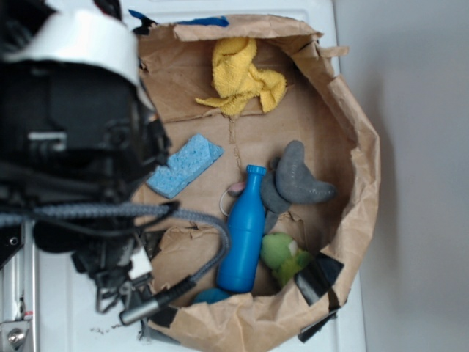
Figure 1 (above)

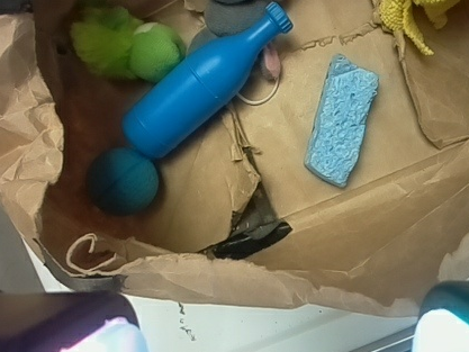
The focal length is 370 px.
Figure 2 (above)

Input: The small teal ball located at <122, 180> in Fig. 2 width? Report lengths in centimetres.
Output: Best guess: 4.0 centimetres.
